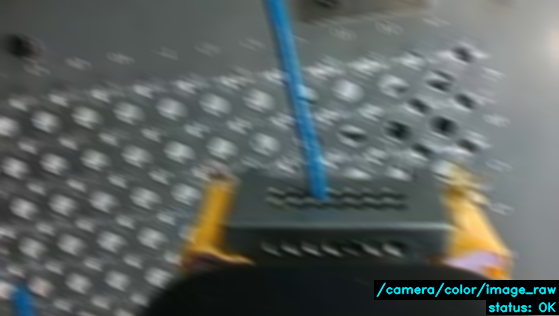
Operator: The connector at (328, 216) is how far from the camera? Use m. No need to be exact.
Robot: 0.11 meters
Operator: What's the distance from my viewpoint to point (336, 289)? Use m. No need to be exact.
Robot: 0.08 meters
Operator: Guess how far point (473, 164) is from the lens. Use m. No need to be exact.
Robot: 0.28 meters
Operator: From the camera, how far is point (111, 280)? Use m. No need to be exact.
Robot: 0.31 meters
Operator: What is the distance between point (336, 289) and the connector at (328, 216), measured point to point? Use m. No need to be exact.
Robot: 0.03 meters
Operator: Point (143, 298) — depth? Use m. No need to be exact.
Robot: 0.31 meters
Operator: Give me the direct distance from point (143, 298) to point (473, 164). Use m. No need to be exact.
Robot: 0.18 meters
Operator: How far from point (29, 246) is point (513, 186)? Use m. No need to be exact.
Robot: 0.24 meters
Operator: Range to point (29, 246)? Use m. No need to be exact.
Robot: 0.31 meters
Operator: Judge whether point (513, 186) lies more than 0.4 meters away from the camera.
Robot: no
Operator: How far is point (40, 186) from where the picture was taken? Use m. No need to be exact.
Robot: 0.30 meters
